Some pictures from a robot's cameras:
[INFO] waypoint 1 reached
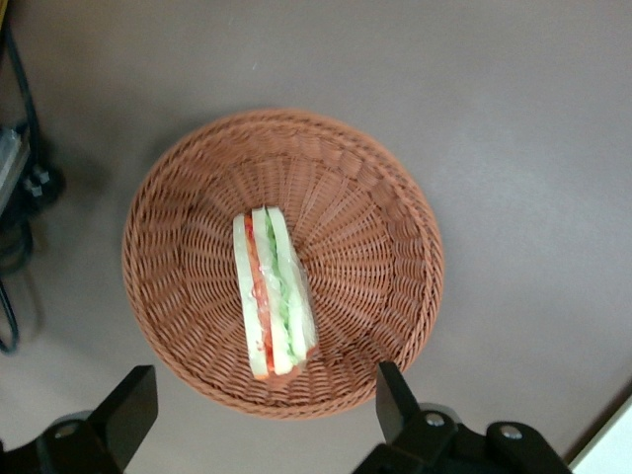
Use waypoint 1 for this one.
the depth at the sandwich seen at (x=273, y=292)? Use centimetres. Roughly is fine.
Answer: 31
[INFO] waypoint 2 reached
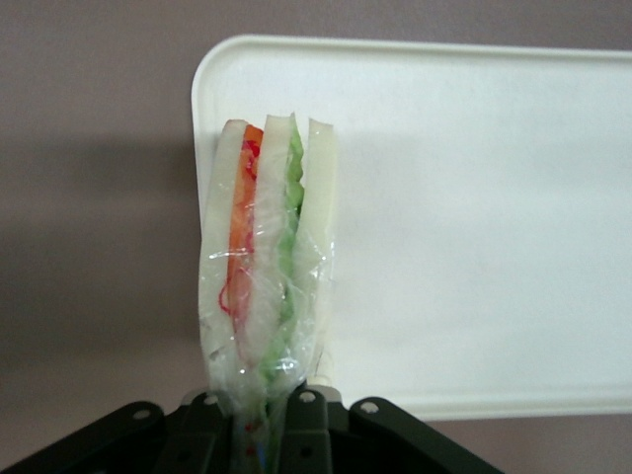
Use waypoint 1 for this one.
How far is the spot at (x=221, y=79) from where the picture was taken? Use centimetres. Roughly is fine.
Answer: 36
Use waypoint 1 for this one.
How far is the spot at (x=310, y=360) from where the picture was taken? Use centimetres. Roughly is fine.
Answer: 41
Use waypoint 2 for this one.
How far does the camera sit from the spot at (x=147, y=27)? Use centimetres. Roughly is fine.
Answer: 21
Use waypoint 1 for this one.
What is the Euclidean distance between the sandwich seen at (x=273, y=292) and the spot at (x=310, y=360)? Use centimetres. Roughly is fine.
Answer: 14
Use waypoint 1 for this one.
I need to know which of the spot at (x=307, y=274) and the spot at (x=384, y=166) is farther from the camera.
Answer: spot at (x=307, y=274)
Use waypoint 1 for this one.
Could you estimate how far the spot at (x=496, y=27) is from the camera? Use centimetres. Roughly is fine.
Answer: 34
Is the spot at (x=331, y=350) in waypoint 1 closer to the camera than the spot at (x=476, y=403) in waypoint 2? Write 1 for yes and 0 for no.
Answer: 0
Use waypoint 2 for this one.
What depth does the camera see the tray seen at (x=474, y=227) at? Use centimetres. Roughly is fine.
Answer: 27
